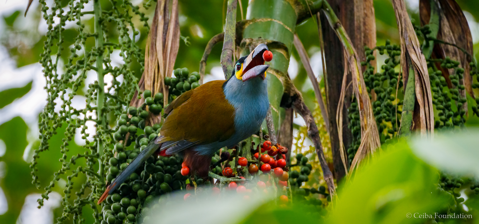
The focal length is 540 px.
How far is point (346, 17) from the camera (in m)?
1.322
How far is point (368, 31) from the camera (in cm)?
129.3
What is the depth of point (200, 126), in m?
1.017
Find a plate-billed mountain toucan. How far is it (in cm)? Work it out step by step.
Pixel: (210, 117)
Edges: (98, 202), (270, 58)
Apparent size = √((270 − 98)² + (202 − 58)²) = 224 px
Physical size ≈ 42.0 cm
Depth = focal length × physical size ÷ apparent size = 540 × 42.0 ÷ 224 = 101.2 cm
